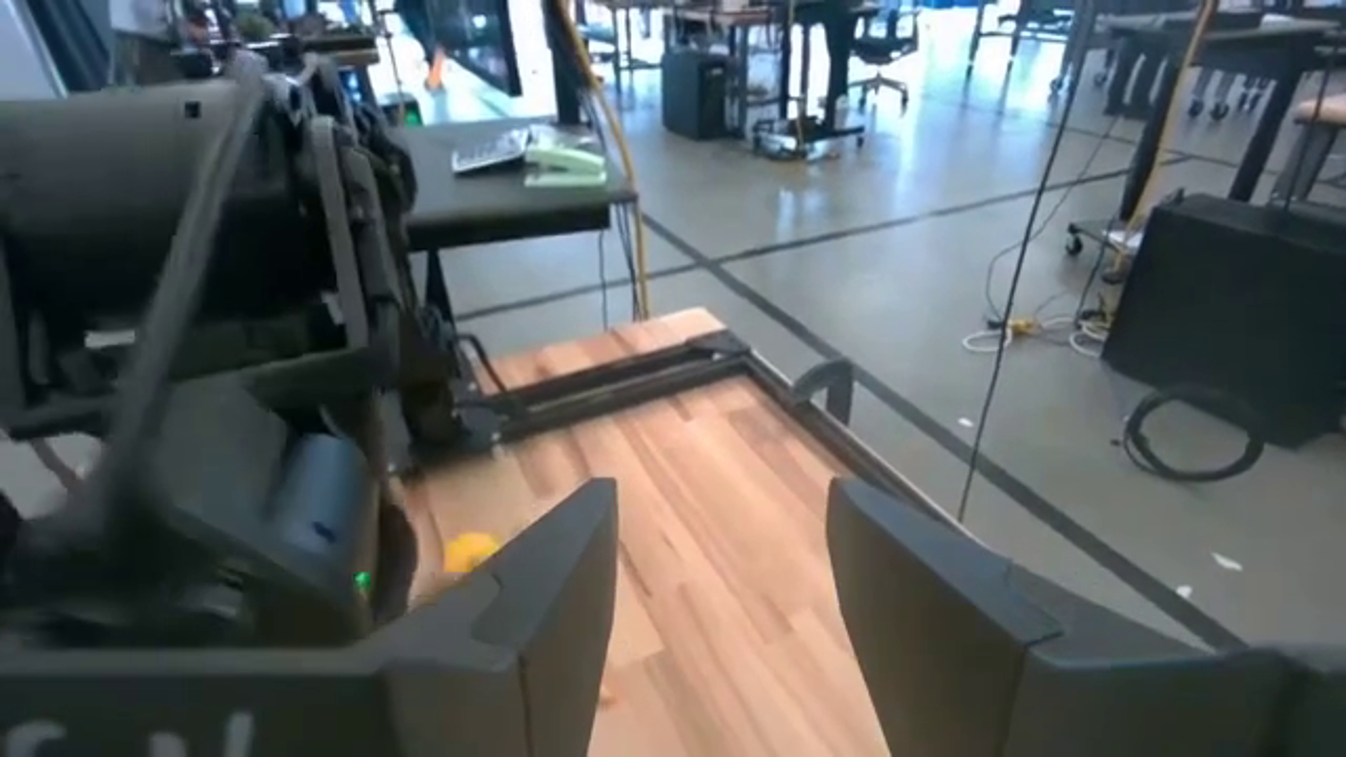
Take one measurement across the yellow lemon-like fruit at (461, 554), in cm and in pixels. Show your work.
True span ≈ 4.2 cm
Edge pixels: (444, 563), (493, 539)
Apparent span = √((493 - 444)² + (563 - 539)²) = 55 px
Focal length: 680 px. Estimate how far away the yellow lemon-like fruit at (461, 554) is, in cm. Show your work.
Depth = focal length × true span / apparent span = 680 × 4.2 / 55 = 51.9 cm
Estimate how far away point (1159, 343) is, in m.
2.166
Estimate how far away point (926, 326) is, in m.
2.663
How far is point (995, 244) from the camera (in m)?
3.305
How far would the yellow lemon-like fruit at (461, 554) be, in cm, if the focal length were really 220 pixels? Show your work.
Depth = focal length × true span / apparent span = 220 × 4.2 / 55 = 16.8 cm
